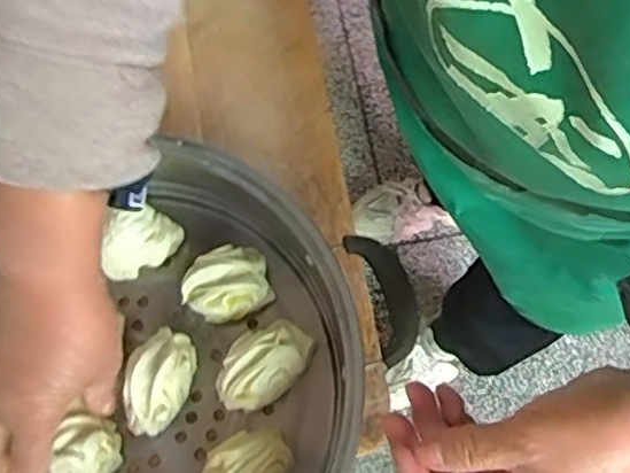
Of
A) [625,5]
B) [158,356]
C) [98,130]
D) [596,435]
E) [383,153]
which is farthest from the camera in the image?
[383,153]

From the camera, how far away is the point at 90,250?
13.70 inches

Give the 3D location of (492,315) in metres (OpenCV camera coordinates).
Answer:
(0.241, 0.107, 0.920)

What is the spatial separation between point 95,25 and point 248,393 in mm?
242

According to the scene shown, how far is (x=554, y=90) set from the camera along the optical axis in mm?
257

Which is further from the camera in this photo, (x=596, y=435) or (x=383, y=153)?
(x=383, y=153)

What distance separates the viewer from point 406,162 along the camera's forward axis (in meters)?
1.374

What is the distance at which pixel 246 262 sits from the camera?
0.473m

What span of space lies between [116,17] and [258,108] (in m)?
0.252

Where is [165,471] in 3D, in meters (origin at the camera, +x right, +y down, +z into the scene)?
(-0.098, 0.154, 0.454)

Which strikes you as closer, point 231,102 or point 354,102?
point 231,102

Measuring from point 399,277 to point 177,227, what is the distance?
0.167 metres

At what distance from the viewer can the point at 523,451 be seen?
0.291 meters

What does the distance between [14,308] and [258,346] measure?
157 millimetres

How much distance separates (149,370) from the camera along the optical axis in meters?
0.438

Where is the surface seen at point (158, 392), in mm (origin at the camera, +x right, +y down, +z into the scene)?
(-98, 98, 436)

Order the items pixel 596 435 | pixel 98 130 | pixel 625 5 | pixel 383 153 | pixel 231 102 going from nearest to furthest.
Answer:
pixel 625 5 < pixel 596 435 < pixel 98 130 < pixel 231 102 < pixel 383 153

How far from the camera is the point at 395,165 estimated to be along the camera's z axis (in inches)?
54.36

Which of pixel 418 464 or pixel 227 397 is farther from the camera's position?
pixel 227 397

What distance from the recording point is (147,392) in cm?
43.4

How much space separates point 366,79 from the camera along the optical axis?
144.9 cm

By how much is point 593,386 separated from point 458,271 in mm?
1006

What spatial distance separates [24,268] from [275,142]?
0.247 m
